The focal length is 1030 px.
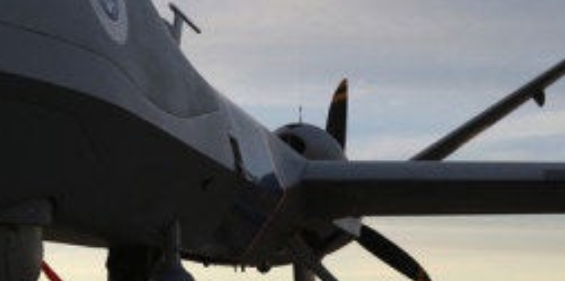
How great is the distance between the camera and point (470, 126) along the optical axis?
12.5 m

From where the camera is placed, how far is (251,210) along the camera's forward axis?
873 cm

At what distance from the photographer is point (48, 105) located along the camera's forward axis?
4966mm

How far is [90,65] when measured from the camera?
5.22 meters

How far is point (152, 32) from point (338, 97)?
269 inches

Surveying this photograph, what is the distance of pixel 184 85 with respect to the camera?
6.87m

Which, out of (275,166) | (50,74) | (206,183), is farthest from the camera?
(275,166)

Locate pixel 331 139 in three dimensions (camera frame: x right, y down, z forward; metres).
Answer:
(0.55, -0.01, 11.60)

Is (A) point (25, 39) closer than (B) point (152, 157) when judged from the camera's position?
Yes

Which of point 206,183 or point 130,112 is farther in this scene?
point 206,183

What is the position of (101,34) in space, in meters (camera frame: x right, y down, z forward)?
(-0.96, -0.56, 5.45)

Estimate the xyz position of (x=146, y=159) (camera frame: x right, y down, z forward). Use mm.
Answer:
(-809, 114, 6080)

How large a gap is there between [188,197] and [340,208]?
351 centimetres

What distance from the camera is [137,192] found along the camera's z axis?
6.35 metres

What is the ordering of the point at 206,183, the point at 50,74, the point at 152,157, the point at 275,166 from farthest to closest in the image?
the point at 275,166, the point at 206,183, the point at 152,157, the point at 50,74

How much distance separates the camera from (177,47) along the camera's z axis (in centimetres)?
713

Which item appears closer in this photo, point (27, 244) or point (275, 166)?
point (27, 244)

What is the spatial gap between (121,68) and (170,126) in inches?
29.7

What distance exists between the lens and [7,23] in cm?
487

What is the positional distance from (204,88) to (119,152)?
6.33 ft

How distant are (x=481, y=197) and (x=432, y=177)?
95 centimetres

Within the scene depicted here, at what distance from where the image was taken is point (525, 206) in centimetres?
1071

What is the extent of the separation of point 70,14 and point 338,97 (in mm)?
8112
